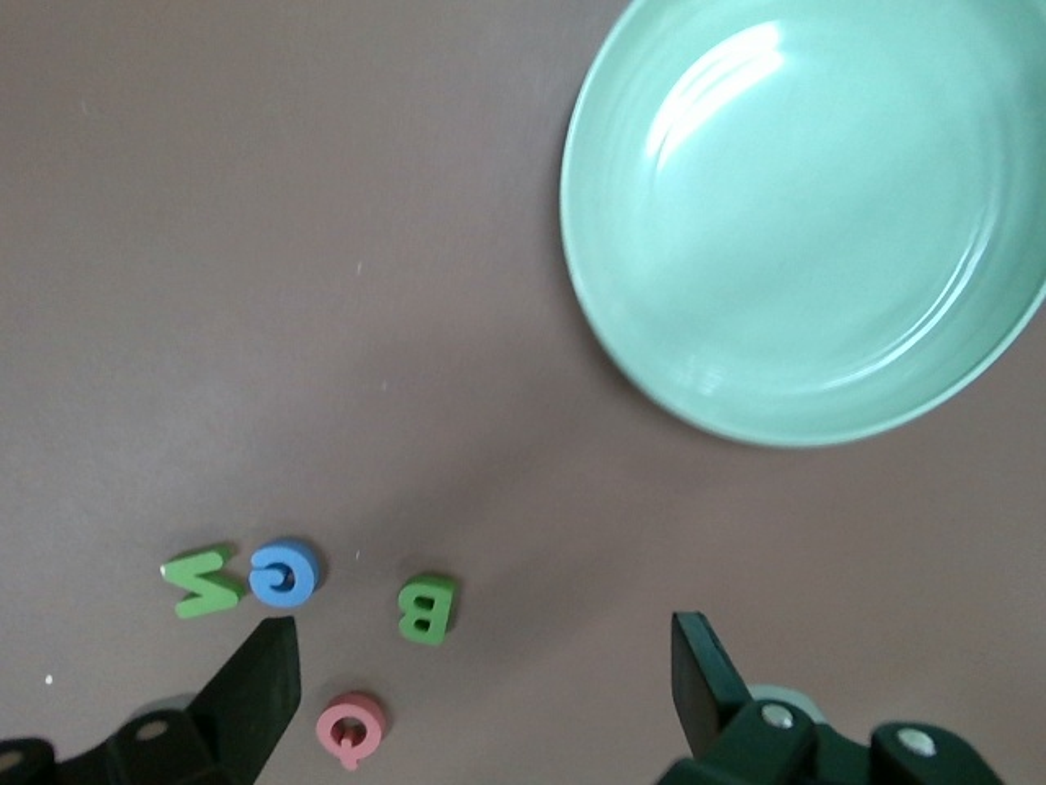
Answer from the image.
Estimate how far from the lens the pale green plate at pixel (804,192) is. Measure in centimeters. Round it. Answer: 26 centimeters
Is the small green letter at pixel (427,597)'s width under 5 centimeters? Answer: yes
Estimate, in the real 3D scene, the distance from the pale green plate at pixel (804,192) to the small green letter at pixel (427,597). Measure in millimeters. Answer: 249 millimeters
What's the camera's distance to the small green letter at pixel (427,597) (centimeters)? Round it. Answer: 31 centimeters
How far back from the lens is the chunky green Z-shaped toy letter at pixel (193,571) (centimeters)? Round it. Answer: 30 centimeters
